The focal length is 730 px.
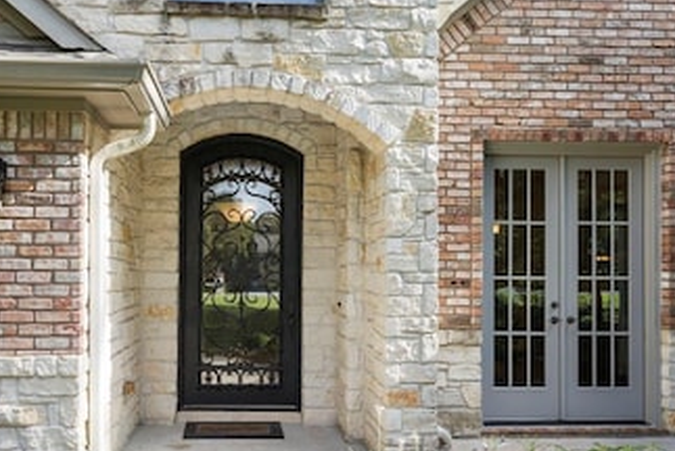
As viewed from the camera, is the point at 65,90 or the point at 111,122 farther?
the point at 111,122

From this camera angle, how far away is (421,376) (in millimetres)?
5112

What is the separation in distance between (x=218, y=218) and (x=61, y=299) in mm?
2657

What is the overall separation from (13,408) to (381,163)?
9.72ft

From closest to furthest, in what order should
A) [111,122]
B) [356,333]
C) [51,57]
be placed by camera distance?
[51,57], [111,122], [356,333]

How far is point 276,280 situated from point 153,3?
9.06 ft

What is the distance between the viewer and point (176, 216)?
645 centimetres

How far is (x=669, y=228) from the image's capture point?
648 centimetres

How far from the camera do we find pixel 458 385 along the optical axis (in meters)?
6.15

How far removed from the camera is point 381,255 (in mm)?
5274

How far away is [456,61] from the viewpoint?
6335 millimetres

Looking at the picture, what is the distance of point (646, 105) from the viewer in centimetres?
653

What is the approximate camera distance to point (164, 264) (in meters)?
6.43

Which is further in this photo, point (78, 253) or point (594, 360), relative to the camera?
point (594, 360)

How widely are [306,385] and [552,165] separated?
9.53 feet

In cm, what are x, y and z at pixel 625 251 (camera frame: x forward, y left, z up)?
(667, -251, -25)

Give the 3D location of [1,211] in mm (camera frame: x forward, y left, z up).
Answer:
(4098, 1973, 81)

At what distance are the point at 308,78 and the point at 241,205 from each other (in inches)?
76.6

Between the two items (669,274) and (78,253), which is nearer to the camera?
(78,253)

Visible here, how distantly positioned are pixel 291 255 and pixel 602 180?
9.25 feet

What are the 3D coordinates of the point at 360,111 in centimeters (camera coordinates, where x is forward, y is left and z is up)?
(514, -15, 78)

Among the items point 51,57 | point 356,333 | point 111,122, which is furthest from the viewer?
point 356,333

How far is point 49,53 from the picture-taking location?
4.02 metres
